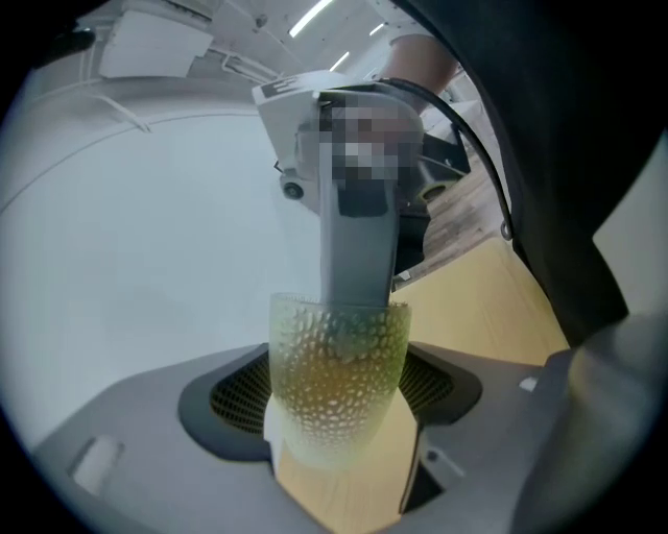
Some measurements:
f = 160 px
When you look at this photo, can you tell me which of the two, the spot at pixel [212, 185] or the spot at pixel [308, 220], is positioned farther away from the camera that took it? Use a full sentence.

Checking the spot at pixel [212, 185] against the spot at pixel [308, 220], the farther from the camera turns out to be the spot at pixel [308, 220].

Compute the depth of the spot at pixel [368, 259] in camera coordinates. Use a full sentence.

Judging by eye, the spot at pixel [368, 259] is 3.0 inches from the camera.

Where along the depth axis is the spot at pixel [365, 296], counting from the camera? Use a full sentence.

The spot at pixel [365, 296] appears at a camera distance of 3.2 inches.

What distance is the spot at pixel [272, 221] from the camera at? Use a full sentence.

In camera coordinates, the spot at pixel [272, 221] has a depth of 28.4 inches.

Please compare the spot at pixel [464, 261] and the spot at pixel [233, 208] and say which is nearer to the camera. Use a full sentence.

The nearer to the camera, of the spot at pixel [464, 261] and the spot at pixel [233, 208], is the spot at pixel [464, 261].

